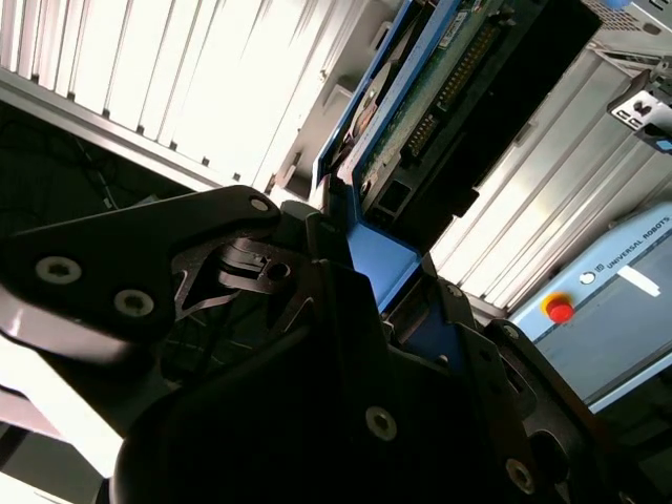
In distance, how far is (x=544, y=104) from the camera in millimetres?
441

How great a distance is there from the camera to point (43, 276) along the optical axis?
65 mm

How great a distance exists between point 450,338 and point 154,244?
0.072 meters

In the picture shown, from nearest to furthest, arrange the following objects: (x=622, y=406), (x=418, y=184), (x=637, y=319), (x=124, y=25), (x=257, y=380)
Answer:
(x=257, y=380), (x=418, y=184), (x=124, y=25), (x=637, y=319), (x=622, y=406)

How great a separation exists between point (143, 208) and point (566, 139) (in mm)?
488

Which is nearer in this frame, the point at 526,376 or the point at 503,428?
the point at 503,428

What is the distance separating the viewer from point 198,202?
9.8cm

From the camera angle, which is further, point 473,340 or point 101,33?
point 101,33

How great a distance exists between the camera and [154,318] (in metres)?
0.068

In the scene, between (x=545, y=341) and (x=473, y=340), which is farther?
(x=545, y=341)

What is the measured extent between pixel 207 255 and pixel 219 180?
42.7 cm

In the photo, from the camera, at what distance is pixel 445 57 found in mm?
127

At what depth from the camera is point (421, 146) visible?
12.5cm

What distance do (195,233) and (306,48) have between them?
39.2 cm

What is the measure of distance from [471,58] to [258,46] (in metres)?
0.367

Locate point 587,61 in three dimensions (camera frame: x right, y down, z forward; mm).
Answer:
(257, -192, 418)

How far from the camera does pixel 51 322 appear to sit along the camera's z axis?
62mm

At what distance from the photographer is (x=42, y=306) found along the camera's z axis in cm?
6.1

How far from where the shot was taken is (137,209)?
0.284 ft

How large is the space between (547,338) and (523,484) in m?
0.550

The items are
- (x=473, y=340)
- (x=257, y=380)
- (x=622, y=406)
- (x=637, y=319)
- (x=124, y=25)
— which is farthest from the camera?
(x=622, y=406)

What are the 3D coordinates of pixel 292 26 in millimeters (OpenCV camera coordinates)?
(-42, -224, 415)

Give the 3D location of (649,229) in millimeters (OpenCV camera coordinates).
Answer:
(357, -23, 466)
